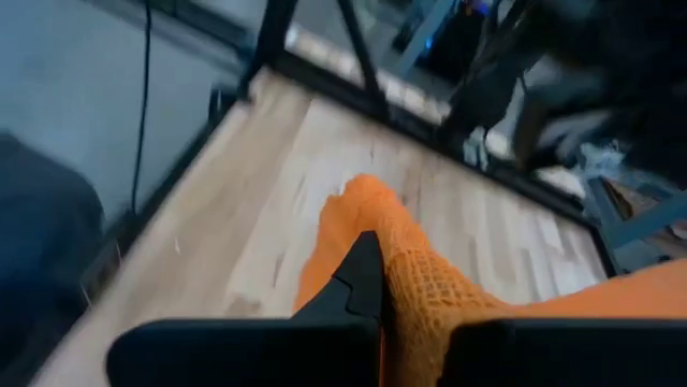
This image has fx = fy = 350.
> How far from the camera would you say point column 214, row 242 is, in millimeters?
371
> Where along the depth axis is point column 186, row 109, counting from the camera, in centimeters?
47.7
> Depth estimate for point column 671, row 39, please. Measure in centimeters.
17.7
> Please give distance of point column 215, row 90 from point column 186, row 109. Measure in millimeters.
57
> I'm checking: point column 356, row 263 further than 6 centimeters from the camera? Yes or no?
Yes.
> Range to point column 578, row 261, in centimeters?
63.3
